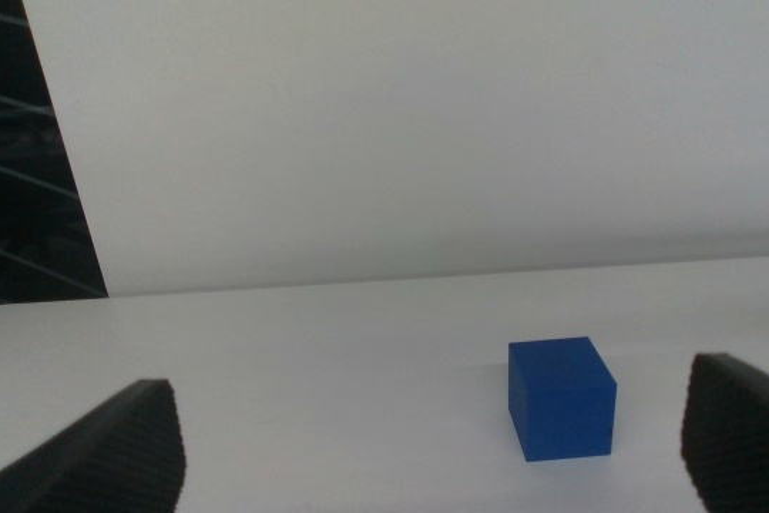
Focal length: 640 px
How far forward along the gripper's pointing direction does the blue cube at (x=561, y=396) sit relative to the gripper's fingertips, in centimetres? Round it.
20
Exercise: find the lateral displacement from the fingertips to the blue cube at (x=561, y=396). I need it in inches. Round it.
3 to the right
